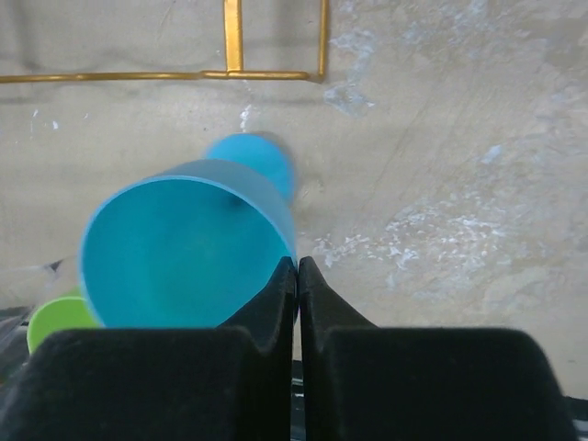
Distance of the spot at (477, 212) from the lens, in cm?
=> 27.3 cm
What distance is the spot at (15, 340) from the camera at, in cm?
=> 45.5 cm
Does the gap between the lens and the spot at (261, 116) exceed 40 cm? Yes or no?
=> No
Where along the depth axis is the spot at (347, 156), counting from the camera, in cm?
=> 28.2 cm
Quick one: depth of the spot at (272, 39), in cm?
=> 26.5 cm
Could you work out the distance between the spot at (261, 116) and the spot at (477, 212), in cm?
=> 18.3 cm
